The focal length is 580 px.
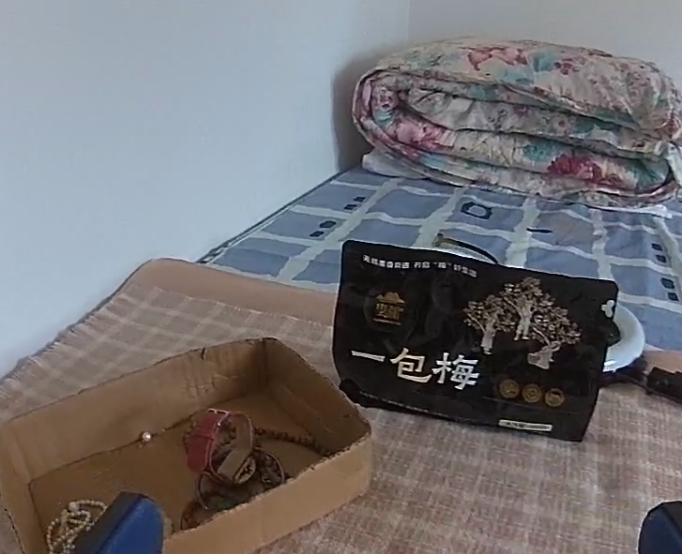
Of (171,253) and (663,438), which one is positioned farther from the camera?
(171,253)

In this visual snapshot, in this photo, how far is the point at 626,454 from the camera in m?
0.453

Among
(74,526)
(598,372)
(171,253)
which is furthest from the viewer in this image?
(171,253)

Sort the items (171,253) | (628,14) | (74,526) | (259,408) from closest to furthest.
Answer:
(74,526), (259,408), (171,253), (628,14)

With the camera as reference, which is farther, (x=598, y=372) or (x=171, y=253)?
(x=171, y=253)

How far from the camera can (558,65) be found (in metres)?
1.077

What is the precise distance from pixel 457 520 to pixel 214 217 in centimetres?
65.9

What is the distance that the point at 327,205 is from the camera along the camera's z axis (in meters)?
1.114

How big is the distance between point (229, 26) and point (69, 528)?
0.746 metres

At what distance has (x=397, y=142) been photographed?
4.073ft

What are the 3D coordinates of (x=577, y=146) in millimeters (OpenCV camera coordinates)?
(496, -286, 1137)

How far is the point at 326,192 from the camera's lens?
1195 mm

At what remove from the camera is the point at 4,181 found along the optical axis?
528mm

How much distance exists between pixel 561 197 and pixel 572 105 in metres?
0.208

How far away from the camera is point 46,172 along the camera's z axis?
582 mm

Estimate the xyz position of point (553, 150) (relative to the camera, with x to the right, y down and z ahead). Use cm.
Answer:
(44.7, -27.7, 115.3)

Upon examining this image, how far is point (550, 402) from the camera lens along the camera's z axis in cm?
46.0

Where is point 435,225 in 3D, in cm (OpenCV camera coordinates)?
(16.5, -9.1, 100.4)

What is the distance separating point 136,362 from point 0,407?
0.521ft

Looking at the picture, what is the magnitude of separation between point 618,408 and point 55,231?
0.640 m

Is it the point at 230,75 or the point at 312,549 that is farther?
the point at 230,75

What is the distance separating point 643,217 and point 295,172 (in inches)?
29.11

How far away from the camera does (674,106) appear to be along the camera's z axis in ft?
3.253
